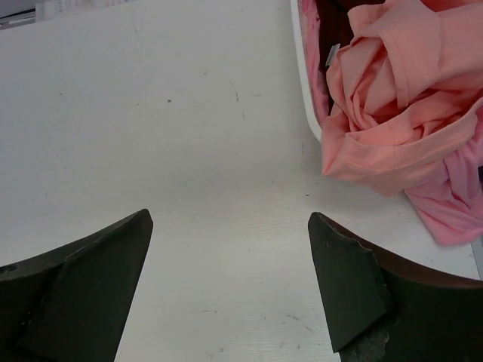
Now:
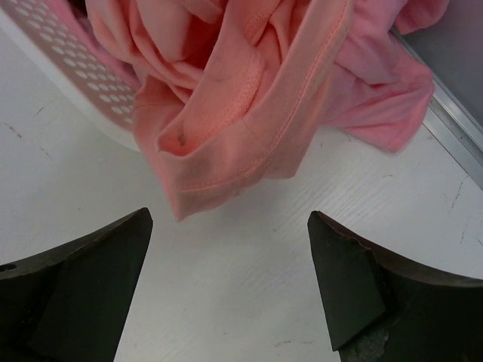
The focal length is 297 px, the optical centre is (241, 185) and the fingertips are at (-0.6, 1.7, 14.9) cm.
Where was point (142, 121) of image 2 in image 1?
[328, 128]
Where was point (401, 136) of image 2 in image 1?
[453, 239]
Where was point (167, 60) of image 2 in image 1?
[364, 111]
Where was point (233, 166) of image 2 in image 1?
[375, 163]
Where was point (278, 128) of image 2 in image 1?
[406, 160]
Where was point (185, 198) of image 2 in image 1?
[342, 163]
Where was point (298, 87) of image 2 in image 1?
[424, 151]
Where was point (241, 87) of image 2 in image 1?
[398, 136]
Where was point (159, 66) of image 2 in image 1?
[357, 111]
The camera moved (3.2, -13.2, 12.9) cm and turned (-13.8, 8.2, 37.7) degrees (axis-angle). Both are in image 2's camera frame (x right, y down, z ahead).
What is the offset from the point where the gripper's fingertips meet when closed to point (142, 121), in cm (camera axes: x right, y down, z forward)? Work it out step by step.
Same point in image 1: (328, 128)
Lens distortion: small
Corrected for the turn = (328, 128) rotated by (13.8, -8.2, -37.7) degrees = (212, 24)
Shift in y = 24 - 121 = -97 px
Pixels from centre = 24 - 185 = -161 px
Depth = (focal length × move down - pixels from centre × move ahead) / shift = (297 × (-13.2) - (-161) × 12.9) / (-97) = (-3920.4 - (-2076.9)) / (-97) = -1843.5 / (-97) = 19.0 cm
Right of the camera = (x - centre x) × depth / focal length = (142 - 241) × 19.0 / 297 = -6.3 cm
Down from the camera = (y - centre y) × depth / focal length = (121 - 185) × 19.0 / 297 = -4.1 cm
Offset = (right, down, depth) - fingertips = (-6.3, -4.1, 19.0) - (-0.6, 1.7, 14.9) = (-5.7, -5.8, 4.1) cm
If I closed now, would that point be between the fingertips? no
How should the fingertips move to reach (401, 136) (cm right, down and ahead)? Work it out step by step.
Same point in image 1: (453, 239)
Lens distortion: small
Corrected for the turn = (453, 239) rotated by (13.8, -8.2, -37.7) degrees = (371, 50)
Shift in y = 50 - 136 = -86 px
Pixels from centre = 50 - 185 = -135 px
Depth = (focal length × move down - pixels from centre × move ahead) / shift = (297 × (-13.2) - (-135) × 12.9) / (-86) = (-3920.4 - (-1741.5)) / (-86) = -2178.9 / (-86) = 25.3 cm
Right of the camera ≈ 13.8 cm
Down from the camera ≈ -4.3 cm
Offset = (right, down, depth) - fingertips = (13.8, -4.3, 25.3) - (-0.6, 1.7, 14.9) = (14.4, -6.0, 10.4) cm
If I closed now, would that point be between the fingertips? no
